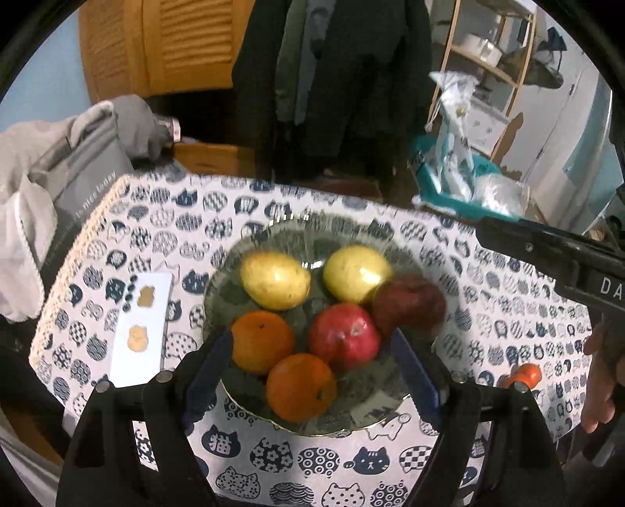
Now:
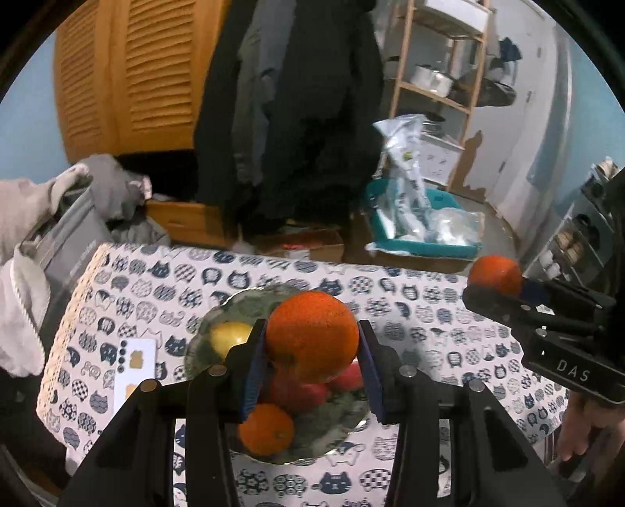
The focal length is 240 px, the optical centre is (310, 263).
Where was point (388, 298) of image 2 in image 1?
[441, 250]
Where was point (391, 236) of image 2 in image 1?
[439, 191]
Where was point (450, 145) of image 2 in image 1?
[498, 115]
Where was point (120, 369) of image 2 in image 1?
[126, 308]
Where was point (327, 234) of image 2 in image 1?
[366, 187]
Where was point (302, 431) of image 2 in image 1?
[343, 393]
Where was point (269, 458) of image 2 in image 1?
[299, 427]
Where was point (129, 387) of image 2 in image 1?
[133, 329]
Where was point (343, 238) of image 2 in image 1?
[382, 192]
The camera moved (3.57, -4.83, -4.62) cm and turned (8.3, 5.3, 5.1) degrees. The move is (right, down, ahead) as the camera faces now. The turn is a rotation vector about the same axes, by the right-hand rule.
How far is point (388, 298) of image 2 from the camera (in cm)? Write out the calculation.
In image 1: (441, 250)
Lens distortion: too large to triangulate
Depth ≈ 38.2 cm
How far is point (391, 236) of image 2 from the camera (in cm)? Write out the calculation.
In image 1: (439, 191)
Lens distortion: too large to triangulate
Depth ≈ 60.5 cm
